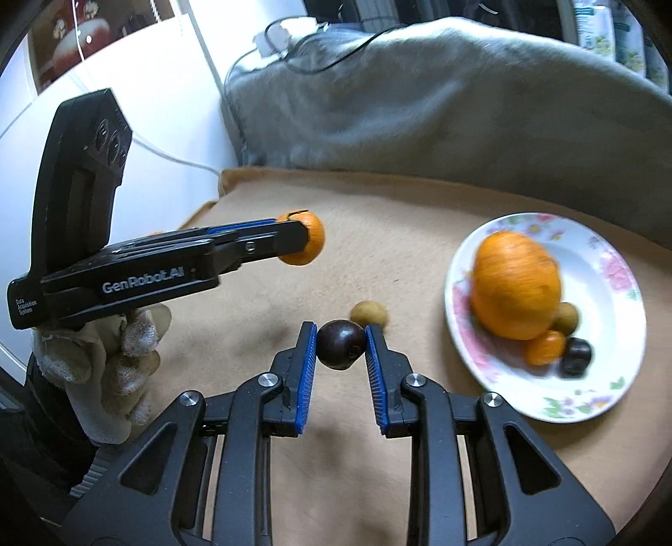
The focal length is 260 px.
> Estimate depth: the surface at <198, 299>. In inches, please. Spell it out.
eleven inches
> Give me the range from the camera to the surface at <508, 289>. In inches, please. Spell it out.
five inches
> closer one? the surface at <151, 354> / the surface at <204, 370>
the surface at <151, 354>
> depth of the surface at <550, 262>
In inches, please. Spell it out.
five inches
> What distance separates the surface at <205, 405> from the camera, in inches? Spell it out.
three inches
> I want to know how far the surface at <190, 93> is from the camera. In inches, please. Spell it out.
thirteen inches
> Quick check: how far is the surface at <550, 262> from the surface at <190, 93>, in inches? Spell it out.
twenty-one inches
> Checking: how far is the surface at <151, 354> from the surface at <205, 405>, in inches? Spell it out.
four inches
